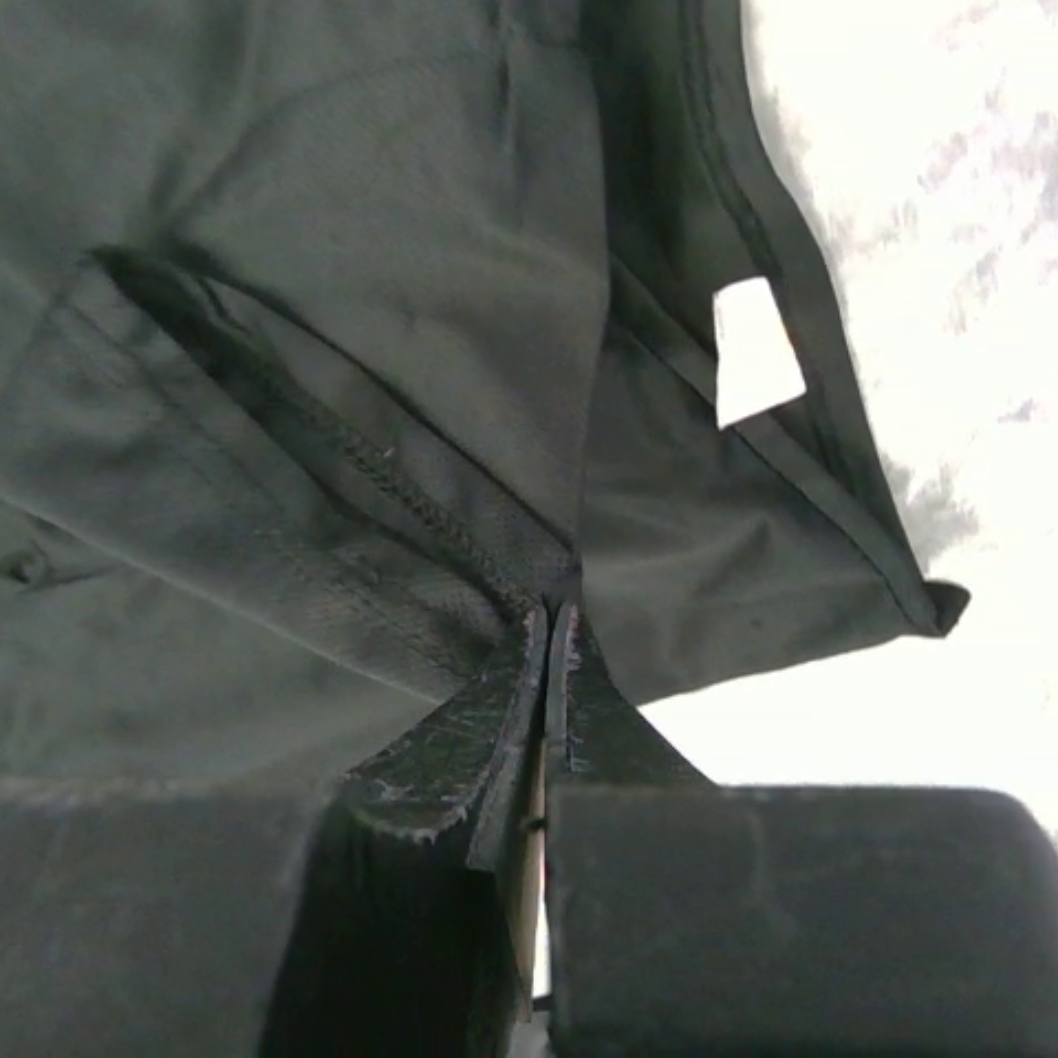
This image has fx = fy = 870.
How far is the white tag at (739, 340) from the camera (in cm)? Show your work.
Actual size ≈ 3.2 cm
Edge pixels: (723, 289), (763, 410)
Size in pixels = √((763 - 723)² + (410 - 289)²) = 127 px
Distance from the camera = focal length · actual size / size in pixels = 870 · 3.2 / 127 = 21.9 cm
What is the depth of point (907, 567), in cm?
22.0
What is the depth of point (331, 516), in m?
0.215
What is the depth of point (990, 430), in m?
0.224
